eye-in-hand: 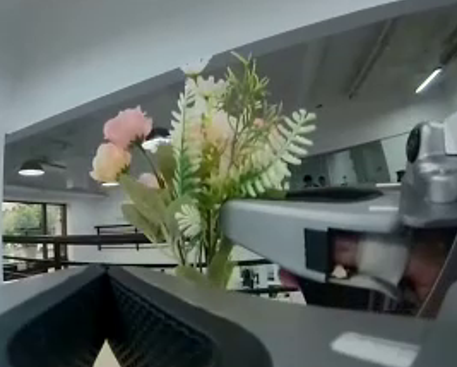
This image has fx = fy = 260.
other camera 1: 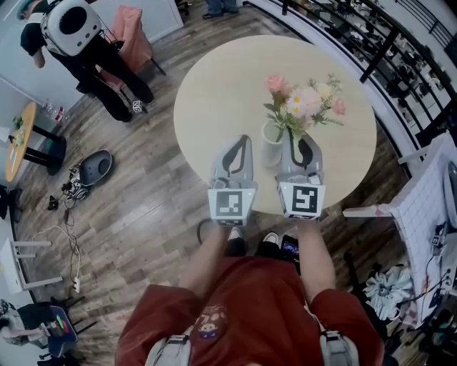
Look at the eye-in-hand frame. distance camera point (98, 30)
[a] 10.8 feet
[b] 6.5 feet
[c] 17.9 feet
[b] 6.5 feet
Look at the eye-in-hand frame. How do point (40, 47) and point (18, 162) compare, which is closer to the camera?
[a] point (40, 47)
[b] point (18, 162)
[a] point (40, 47)
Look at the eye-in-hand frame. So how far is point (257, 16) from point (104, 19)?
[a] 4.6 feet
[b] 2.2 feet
[a] 4.6 feet
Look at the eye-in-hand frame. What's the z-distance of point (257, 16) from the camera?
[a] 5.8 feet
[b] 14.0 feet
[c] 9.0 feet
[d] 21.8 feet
[a] 5.8 feet
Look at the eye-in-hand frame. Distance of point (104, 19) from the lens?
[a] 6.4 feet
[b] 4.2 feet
[a] 6.4 feet
